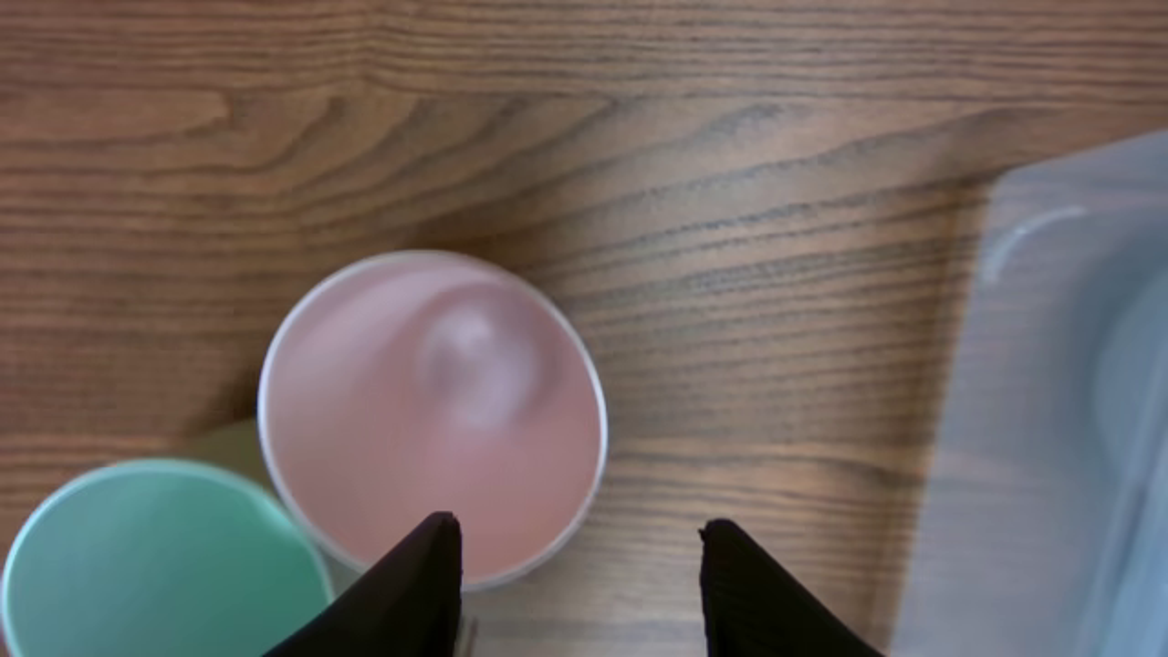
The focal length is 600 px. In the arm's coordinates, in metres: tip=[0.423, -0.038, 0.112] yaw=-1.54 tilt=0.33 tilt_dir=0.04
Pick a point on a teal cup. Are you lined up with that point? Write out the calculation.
Teal cup: pixel (165, 564)
Where the gripper would land: (584, 382)
Gap right in the image ≈ -0.117 m
Gap up in the image ≈ -0.042 m
Image right, in the arm's axes = (cos(yaw), sin(yaw)) = (cos(-1.54), sin(-1.54)) = (0.031, -1.000)
Image up, in the arm's axes = (-sin(yaw), cos(yaw)) = (1.000, 0.031)
Move = gap right × image right + gap up × image up = -0.117 × (0.031, -1.000) + (-0.042) × (1.000, 0.031) = (-0.046, 0.116) m
New position = tip + move = (0.423, -0.038) + (-0.046, 0.116) = (0.377, 0.078) m
Distance to move = √((-0.046)² + 0.116²) = 0.125 m
Lined up (within 0.02 m)? 0.125 ≥ 0.02, so no
